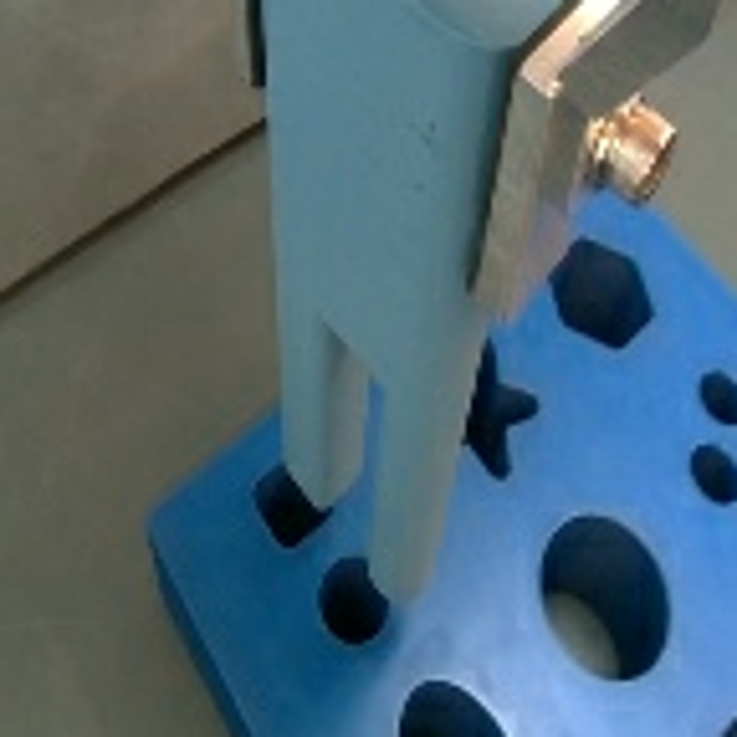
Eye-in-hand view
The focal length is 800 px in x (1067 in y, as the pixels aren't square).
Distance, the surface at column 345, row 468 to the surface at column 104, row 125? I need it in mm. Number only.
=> 202
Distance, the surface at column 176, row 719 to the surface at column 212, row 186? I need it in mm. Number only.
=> 196
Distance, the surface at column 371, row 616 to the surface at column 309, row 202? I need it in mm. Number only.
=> 151
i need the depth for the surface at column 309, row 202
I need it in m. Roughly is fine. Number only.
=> 0.16
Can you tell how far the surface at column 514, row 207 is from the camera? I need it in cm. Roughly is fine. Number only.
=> 12
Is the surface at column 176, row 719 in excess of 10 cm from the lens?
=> Yep
